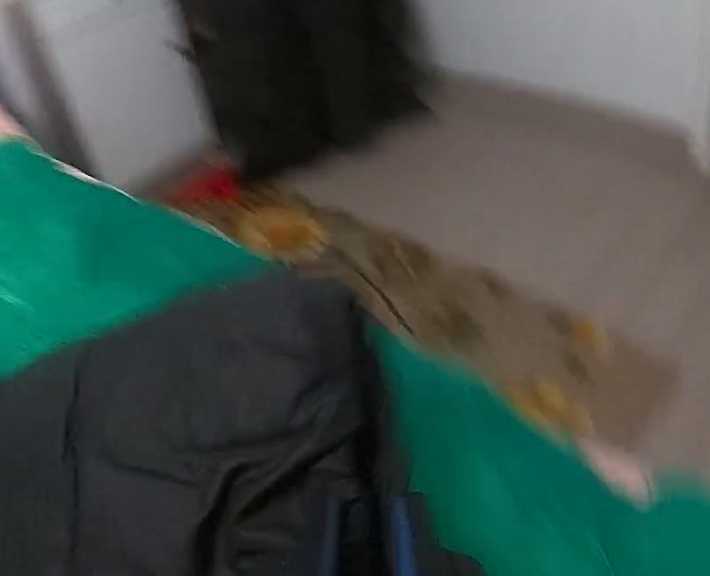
Depth to the spot at (484, 224), please. [meters] Answer in JSON.
=> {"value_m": 1.31}
distance camera the spot at (509, 75)
[meters] Answer in JSON.
=> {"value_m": 1.85}
What's the 3D distance the spot at (509, 75) to the spot at (295, 16) in meters? Answer in JSON.
=> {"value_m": 0.86}
How far would I have to move to get from the spot at (484, 224) to the spot at (182, 12) in a straight line in meters? Answer in JSON.
=> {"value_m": 1.16}
